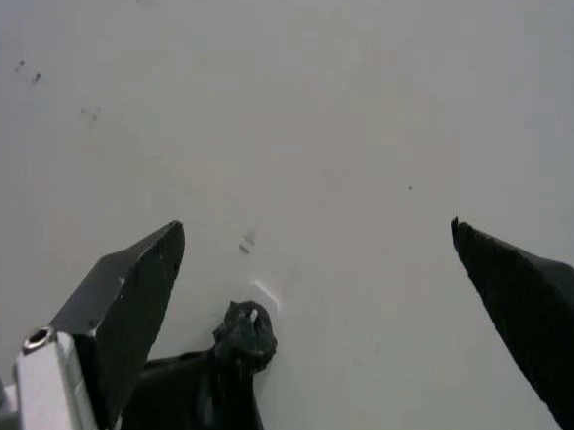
point 316,114 depth estimate (mm): 504
the wall @ 316,107 z distance from camera (mm): 506
point 0,313 distance from viewpoint (mm): 413
camera range to point 516,37 (mm): 552
